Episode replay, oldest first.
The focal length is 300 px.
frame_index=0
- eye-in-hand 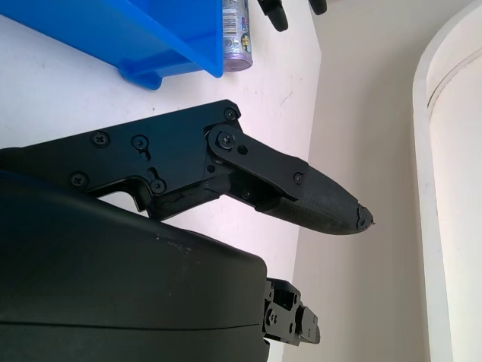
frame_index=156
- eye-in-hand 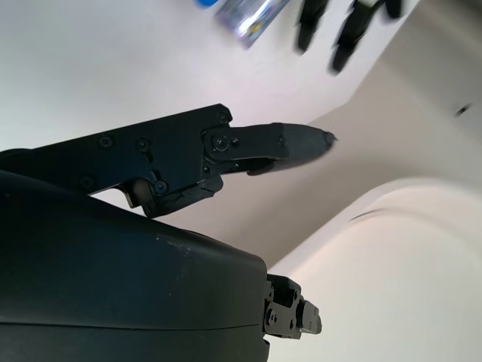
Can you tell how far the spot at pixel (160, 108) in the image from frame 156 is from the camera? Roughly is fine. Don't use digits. forty-one centimetres
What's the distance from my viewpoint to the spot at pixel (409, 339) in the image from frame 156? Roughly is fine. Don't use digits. sixty-six centimetres
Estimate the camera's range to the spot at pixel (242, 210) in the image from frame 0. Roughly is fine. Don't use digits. forty-five centimetres
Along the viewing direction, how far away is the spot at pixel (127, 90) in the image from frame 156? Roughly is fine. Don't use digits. thirty-five centimetres
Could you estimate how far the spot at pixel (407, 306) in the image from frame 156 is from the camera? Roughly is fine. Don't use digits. sixty-eight centimetres
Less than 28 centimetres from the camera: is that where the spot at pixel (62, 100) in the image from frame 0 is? yes
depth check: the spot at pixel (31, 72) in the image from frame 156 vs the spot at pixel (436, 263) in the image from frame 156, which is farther the spot at pixel (436, 263) in the image from frame 156
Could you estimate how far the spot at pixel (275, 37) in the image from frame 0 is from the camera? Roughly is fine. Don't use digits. fifty-seven centimetres
